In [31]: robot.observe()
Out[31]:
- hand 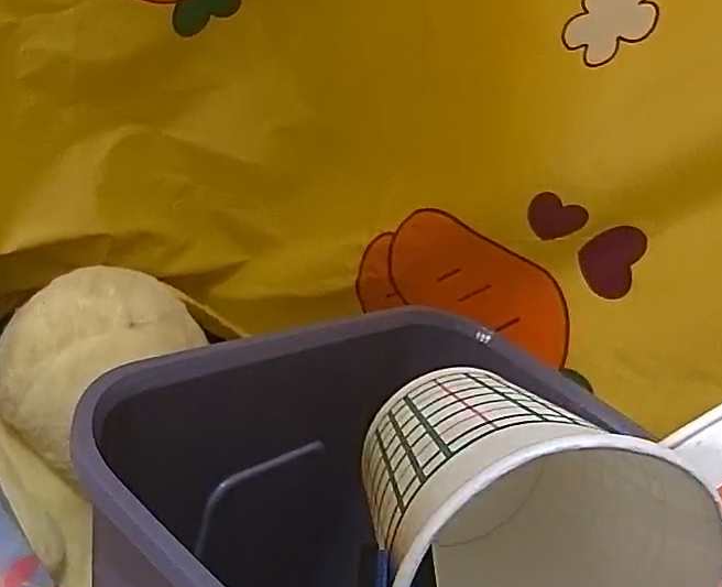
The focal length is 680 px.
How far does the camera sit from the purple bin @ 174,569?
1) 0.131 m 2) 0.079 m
1)
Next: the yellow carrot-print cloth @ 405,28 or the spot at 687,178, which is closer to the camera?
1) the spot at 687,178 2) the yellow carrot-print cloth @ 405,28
1)
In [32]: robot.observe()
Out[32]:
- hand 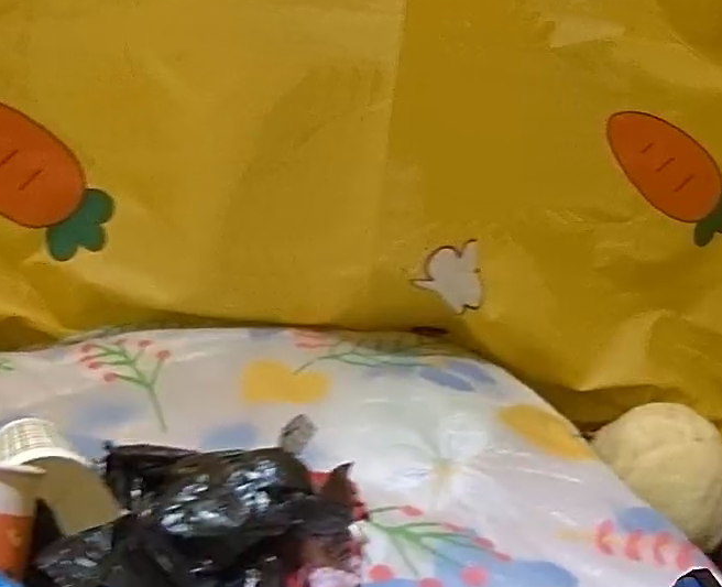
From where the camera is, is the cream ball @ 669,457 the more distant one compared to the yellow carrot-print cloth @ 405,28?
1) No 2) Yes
2)
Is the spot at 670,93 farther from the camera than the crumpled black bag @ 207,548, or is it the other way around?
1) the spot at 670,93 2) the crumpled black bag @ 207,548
1)
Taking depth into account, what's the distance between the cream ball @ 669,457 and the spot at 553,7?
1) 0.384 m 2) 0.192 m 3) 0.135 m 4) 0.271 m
1)
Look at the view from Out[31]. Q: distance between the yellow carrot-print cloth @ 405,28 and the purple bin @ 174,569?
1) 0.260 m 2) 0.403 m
2)
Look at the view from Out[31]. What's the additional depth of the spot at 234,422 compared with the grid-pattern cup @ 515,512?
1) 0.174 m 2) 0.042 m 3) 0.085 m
3)
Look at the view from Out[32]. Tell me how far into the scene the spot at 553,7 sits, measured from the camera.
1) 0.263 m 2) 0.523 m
2)
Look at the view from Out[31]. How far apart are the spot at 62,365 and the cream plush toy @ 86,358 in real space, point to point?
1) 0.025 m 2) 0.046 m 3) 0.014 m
3)
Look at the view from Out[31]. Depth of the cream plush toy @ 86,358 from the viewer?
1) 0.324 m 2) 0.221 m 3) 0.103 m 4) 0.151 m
1)
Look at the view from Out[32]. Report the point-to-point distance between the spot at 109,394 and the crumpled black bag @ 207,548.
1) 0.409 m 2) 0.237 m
2)
